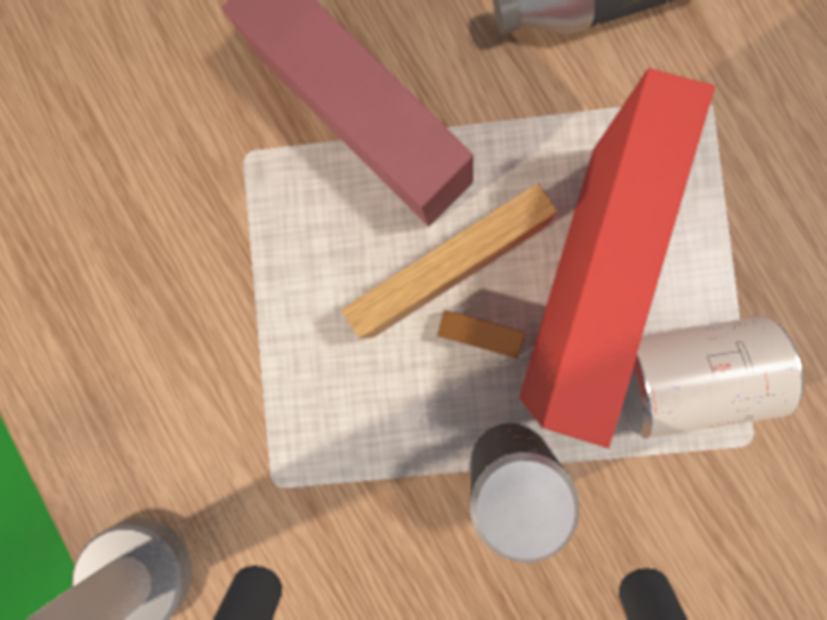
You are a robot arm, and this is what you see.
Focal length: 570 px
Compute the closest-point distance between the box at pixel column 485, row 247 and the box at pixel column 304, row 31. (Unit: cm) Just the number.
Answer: 2.8
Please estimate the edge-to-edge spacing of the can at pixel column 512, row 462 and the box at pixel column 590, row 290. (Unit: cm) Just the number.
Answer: 1.9
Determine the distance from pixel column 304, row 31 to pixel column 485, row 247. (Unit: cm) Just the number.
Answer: 19.9
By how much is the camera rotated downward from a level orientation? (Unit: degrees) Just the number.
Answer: 84
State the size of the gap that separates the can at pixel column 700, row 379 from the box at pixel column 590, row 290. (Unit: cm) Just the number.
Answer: 1.7
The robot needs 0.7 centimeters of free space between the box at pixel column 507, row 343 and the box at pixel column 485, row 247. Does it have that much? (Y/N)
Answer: Y
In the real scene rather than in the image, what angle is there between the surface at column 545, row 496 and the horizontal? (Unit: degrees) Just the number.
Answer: 0
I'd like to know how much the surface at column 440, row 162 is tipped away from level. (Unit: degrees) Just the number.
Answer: 0
